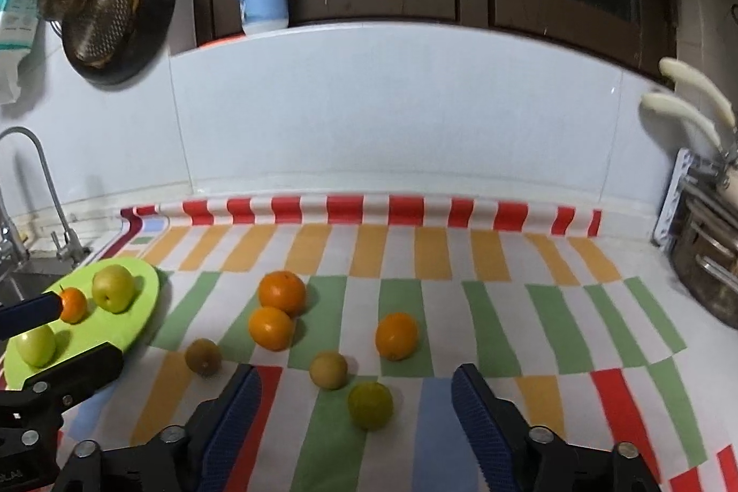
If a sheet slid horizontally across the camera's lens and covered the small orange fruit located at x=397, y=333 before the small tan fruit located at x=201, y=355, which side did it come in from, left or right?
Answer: right
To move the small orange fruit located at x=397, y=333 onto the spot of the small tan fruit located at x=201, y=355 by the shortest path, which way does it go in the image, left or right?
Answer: left
